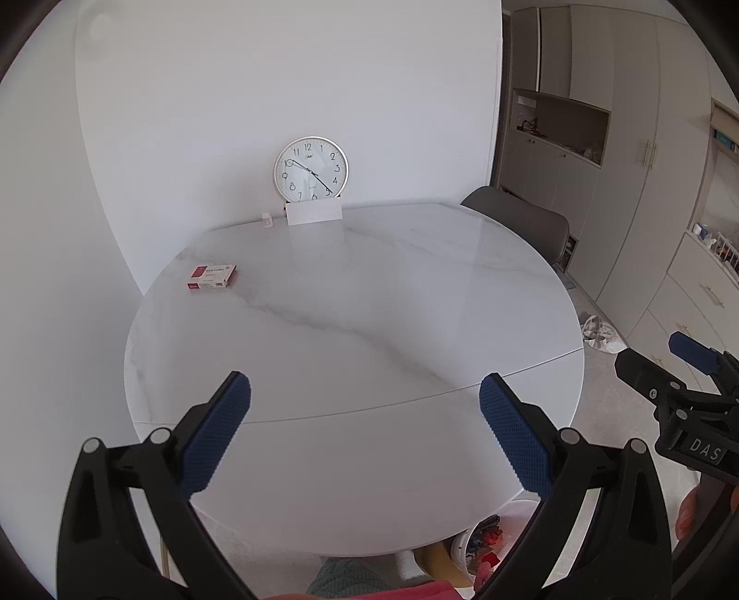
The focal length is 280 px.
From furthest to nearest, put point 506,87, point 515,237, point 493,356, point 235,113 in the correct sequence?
point 506,87 > point 515,237 > point 235,113 > point 493,356

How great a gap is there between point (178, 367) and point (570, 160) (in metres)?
2.566

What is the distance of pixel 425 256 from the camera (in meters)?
0.780

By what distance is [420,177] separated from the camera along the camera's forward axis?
3.319 ft

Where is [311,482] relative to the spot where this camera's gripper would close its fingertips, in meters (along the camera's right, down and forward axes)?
(-0.078, 0.231, 0.224)

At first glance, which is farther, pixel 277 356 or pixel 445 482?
pixel 277 356

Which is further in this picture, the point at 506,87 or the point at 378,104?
the point at 506,87

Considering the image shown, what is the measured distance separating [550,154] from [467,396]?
7.675ft

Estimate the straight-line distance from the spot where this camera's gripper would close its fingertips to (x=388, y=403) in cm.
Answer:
35.7

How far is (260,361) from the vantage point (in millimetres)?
521

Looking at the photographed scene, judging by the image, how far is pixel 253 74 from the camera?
25.18 inches

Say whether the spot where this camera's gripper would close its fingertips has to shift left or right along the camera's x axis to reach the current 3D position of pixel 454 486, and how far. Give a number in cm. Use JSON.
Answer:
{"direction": "right", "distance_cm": 13.3}

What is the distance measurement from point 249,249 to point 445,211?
2.348ft

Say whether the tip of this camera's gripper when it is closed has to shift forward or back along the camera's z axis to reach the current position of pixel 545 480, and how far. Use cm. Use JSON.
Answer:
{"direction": "back", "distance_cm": 7.2}

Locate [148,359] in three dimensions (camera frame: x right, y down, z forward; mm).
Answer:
(-497, 134, 510)

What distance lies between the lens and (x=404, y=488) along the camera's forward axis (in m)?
0.348

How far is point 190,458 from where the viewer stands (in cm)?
6.4

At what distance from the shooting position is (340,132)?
0.842 m

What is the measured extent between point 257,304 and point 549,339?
2.233 feet

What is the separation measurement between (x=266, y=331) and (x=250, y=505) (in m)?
0.356

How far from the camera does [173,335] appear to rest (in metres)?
0.567

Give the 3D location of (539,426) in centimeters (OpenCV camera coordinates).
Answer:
(5.6, 4.0, 7.3)

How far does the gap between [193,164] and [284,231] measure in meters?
0.430

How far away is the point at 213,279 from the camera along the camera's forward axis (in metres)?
0.696

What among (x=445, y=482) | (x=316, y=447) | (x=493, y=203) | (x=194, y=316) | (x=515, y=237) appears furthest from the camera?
(x=493, y=203)

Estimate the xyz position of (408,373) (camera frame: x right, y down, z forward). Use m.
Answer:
(0.078, 0.130, 0.501)

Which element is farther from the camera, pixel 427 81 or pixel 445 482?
pixel 427 81
